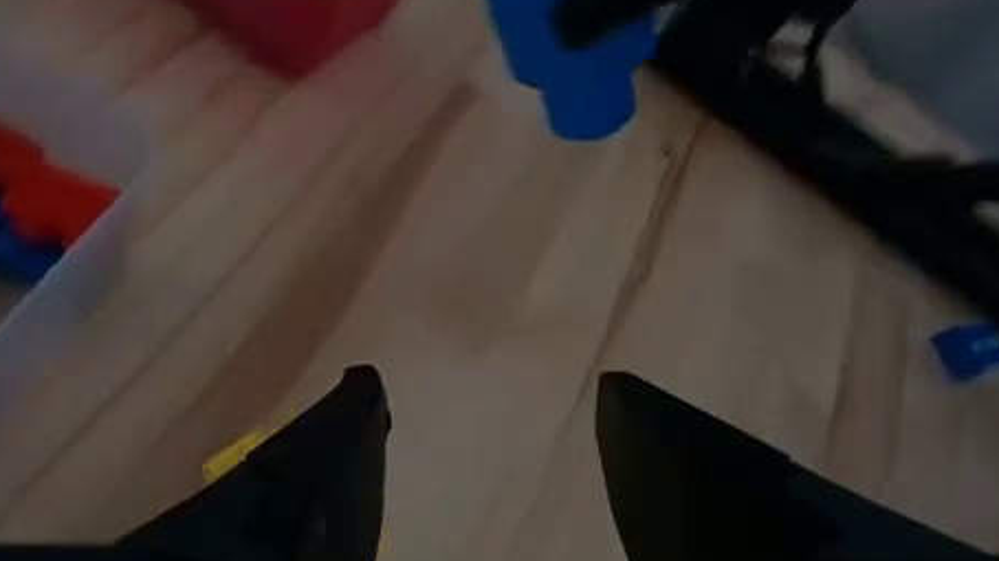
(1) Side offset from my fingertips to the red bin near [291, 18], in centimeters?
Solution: 8.0 cm to the left
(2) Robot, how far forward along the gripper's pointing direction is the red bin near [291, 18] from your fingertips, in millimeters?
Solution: 264 mm
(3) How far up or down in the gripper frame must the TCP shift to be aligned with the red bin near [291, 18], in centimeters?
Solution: 6.0 cm up
